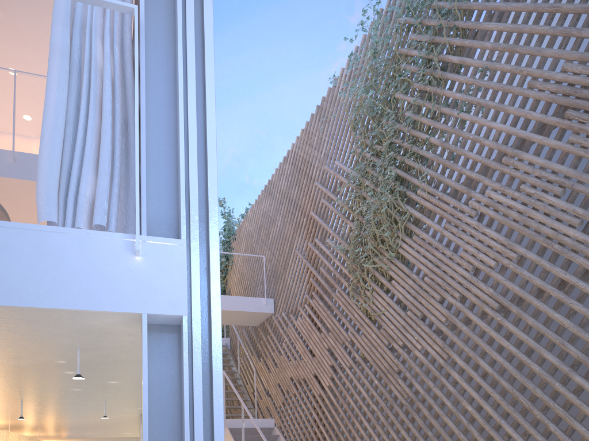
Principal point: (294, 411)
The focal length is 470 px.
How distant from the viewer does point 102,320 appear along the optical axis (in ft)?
3.22

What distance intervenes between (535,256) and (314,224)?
257 cm

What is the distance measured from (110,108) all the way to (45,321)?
1.70 feet

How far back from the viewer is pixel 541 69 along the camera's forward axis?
2235mm

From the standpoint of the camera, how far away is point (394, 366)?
3.15 m

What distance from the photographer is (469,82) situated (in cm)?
256

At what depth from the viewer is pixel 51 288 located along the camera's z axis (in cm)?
90

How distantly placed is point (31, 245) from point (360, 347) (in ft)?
9.21

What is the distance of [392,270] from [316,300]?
1.13 metres

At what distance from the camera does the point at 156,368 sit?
3.33 feet

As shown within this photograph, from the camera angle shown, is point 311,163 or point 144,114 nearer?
point 144,114

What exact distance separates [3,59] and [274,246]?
9.07 ft

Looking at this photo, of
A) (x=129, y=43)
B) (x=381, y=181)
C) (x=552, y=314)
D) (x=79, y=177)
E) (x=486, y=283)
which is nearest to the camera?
(x=79, y=177)

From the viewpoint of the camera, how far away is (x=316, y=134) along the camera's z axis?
4390mm

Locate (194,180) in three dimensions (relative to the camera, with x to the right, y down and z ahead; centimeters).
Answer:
(-22, -49, 101)

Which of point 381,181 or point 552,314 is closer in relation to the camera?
point 552,314

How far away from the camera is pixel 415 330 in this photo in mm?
2980

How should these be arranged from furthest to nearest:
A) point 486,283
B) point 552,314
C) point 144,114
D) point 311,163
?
point 311,163
point 486,283
point 552,314
point 144,114

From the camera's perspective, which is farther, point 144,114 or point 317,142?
point 317,142

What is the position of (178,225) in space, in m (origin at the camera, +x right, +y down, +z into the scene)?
(-0.26, -0.42, 1.06)

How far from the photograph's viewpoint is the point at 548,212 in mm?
2118

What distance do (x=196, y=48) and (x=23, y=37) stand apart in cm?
297

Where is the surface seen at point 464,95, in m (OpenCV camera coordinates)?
(0.93, -1.73, 2.59)
